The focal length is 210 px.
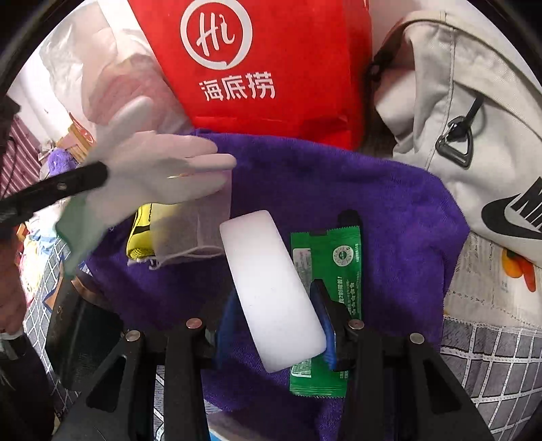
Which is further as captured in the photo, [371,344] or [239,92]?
[239,92]

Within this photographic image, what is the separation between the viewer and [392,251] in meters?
0.139

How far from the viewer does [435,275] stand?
104 mm

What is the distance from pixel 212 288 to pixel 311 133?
163 mm

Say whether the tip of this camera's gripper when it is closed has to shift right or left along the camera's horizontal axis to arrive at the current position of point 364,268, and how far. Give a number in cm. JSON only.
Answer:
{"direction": "right", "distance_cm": 6.5}

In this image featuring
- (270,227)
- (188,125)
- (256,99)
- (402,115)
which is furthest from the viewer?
(188,125)

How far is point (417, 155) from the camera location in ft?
0.450

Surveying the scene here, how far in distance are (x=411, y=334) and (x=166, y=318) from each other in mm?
174

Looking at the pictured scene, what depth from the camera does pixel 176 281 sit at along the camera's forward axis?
6.58 inches

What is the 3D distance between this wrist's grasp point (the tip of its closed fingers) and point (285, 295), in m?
0.043

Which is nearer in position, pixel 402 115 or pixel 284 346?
pixel 284 346

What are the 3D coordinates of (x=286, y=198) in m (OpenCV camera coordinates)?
(0.010, -0.030, 0.190)

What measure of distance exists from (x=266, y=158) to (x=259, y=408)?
218mm

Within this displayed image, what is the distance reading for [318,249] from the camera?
0.508 feet

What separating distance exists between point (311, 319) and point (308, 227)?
0.331ft

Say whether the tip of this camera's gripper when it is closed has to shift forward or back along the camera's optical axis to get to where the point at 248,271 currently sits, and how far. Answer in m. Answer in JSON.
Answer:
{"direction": "back", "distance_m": 0.032}

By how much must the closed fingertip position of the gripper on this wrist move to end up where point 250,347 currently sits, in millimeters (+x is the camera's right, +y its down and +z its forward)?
(-19, 47, 2)

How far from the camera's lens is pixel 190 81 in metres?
0.178

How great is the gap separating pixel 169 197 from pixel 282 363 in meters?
0.138

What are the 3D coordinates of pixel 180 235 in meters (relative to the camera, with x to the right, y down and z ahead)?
(-0.081, 0.004, 0.163)

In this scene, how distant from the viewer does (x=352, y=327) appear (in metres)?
0.072

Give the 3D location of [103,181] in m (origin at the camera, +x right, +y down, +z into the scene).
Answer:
(-0.121, -0.034, 0.107)

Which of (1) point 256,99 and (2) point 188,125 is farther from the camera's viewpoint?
(2) point 188,125

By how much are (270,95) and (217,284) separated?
0.170 meters

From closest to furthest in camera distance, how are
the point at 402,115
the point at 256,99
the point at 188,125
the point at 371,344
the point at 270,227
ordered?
the point at 371,344, the point at 270,227, the point at 402,115, the point at 256,99, the point at 188,125

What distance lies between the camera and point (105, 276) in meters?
0.157

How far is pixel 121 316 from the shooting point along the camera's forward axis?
13.0cm
